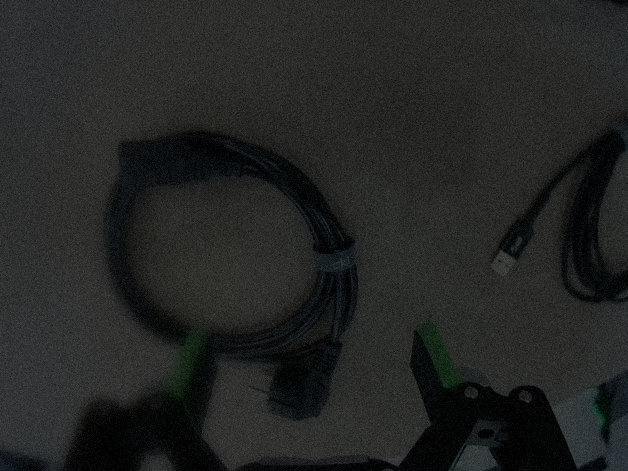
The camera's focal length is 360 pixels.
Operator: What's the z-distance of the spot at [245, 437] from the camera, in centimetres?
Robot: Roughly 27.6 cm.
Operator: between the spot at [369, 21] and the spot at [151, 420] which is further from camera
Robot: The spot at [369, 21].
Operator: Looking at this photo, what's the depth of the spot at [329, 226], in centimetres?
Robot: Roughly 18.1 cm.
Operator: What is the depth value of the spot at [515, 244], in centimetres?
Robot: Roughly 19.2 cm.
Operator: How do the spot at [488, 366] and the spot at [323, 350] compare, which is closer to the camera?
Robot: The spot at [323, 350].
